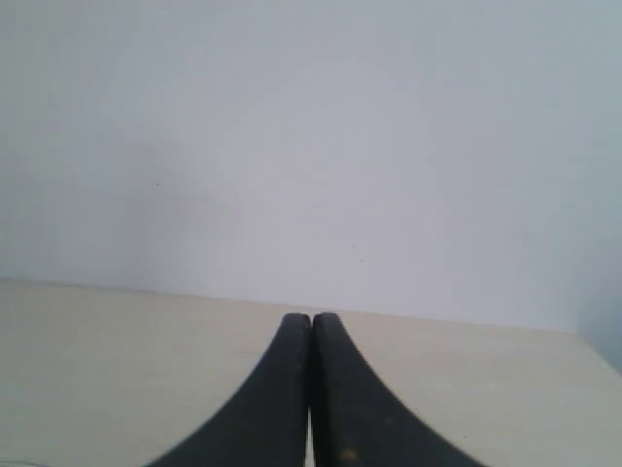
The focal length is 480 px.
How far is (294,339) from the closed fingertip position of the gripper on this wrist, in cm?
2.1

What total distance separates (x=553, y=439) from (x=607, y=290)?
29.3 centimetres

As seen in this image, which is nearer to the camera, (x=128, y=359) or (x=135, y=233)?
(x=128, y=359)

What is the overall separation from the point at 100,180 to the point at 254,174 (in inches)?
8.40

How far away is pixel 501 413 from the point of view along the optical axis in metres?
0.526

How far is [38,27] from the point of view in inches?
24.25

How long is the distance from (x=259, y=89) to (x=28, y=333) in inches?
16.09

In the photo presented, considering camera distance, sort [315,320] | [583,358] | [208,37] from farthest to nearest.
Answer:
1. [583,358]
2. [208,37]
3. [315,320]

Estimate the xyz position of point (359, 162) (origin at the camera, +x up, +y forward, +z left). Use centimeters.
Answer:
(7.0, 64.9, -6.7)

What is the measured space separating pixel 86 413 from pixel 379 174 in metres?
0.437

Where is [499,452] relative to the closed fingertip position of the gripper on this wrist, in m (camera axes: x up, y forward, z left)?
(-0.199, 0.349, -0.184)

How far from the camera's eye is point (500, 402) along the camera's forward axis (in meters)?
0.547

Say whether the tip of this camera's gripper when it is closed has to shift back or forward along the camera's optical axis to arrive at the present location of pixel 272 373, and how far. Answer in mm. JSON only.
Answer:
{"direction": "back", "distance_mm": 33}

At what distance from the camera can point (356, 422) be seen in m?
0.072

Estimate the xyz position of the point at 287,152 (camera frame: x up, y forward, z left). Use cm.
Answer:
(8.4, 64.9, 3.0)

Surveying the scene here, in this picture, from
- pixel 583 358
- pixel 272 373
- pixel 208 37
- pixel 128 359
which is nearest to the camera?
pixel 272 373

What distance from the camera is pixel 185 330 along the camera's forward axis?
0.618 m

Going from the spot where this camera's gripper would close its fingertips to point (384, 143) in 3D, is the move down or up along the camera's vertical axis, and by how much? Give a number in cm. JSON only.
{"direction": "up", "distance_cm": 12.7}

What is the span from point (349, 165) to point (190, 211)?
0.233 metres

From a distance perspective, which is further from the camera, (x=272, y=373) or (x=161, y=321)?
(x=161, y=321)

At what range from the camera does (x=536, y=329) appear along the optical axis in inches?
28.79

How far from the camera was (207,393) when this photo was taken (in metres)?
0.504

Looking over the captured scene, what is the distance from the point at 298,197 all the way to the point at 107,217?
27.3 centimetres

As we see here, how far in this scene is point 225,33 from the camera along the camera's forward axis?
2.001 feet

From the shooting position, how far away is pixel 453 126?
2.073ft

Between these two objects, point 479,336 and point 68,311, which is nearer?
point 68,311

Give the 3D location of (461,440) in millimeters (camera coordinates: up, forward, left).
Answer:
(-223, 479, -150)
